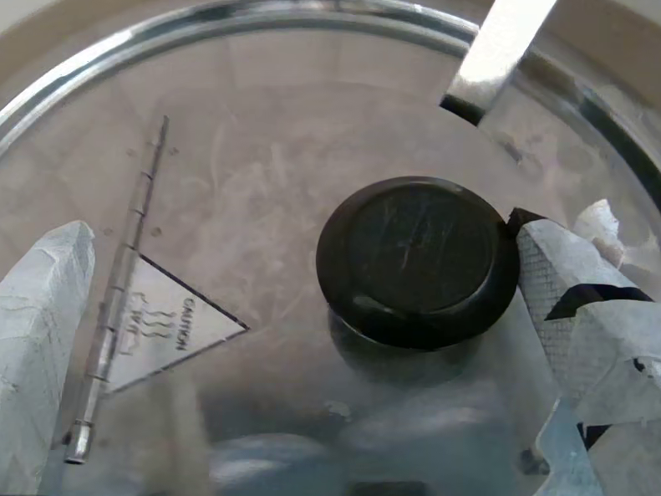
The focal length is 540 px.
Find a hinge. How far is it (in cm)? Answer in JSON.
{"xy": [117, 290], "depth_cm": 15.6}
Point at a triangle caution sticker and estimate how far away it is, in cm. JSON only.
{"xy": [169, 332], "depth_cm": 15.0}
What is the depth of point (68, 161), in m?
0.180
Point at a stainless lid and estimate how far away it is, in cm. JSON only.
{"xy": [250, 163], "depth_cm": 17.2}
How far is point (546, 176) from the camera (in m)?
0.167
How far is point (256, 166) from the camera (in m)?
0.172
